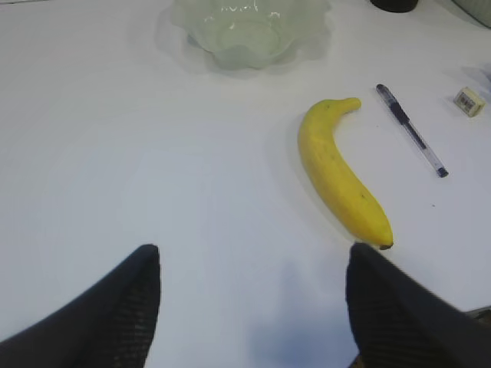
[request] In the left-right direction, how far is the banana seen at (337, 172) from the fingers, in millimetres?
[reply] Right by 87 mm.
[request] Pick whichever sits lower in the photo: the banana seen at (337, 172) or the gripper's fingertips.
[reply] The gripper's fingertips.
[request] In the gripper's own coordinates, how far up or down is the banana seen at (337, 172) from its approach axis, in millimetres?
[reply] Down by 62 mm.
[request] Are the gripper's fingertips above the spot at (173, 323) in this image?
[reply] Yes.
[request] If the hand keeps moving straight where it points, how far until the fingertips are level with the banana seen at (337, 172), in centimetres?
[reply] Approximately 24.6 cm.
